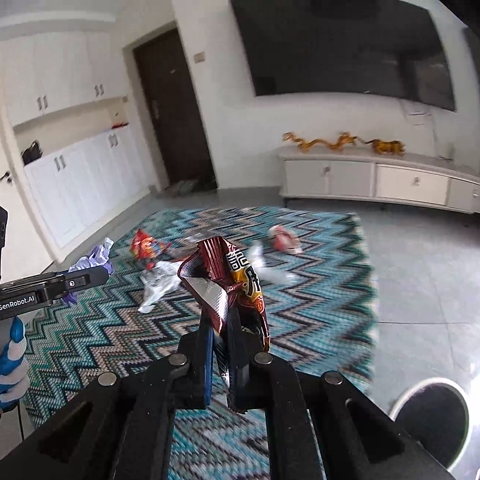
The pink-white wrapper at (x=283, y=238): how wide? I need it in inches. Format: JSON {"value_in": 1.7}
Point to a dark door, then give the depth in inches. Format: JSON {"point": [173, 111], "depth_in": 86.2}
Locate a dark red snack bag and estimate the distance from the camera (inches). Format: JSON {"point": [226, 281], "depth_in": 4.7}
